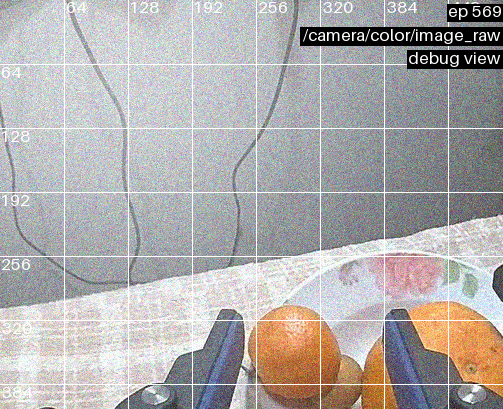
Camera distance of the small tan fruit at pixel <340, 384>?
5.8 in.
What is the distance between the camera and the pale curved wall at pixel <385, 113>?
15.9 in.
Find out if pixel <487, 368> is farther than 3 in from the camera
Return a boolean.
True
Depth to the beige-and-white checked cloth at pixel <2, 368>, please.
6.6 in.
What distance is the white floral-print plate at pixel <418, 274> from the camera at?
7.9 in.
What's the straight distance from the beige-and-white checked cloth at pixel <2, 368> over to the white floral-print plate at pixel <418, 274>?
9.3 in.
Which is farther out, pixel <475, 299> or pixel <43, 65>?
Pixel <43, 65>.
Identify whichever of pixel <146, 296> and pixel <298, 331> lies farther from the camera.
Pixel <146, 296>.
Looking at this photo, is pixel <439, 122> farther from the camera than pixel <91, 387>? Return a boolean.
True
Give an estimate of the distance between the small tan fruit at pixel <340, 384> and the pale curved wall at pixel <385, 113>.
13.0 in.
